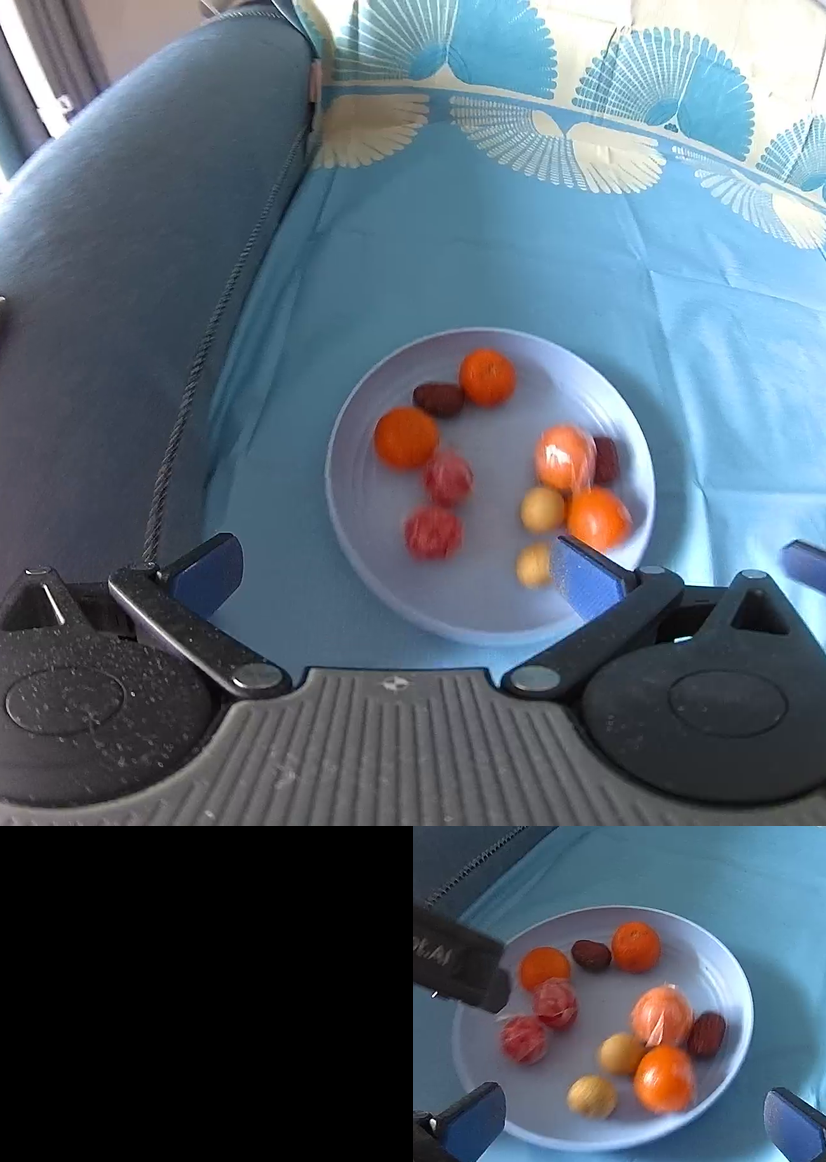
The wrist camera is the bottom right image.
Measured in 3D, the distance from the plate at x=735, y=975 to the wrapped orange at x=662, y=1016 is 0.064 meters.
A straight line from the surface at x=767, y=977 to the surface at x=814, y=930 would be 0.072 meters long.
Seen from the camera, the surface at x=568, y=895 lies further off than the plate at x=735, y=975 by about 0.120 meters.
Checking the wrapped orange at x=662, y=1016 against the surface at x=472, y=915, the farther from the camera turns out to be the surface at x=472, y=915.
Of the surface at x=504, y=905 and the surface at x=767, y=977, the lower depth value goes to the surface at x=767, y=977.
